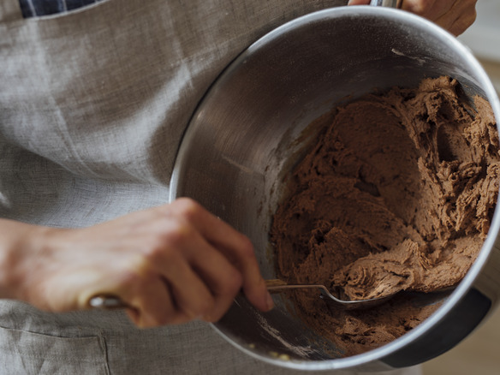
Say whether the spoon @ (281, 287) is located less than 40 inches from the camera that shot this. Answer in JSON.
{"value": true}
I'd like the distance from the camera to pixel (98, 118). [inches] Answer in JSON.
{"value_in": 18.0}
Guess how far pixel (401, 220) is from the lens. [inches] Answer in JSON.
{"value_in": 19.8}
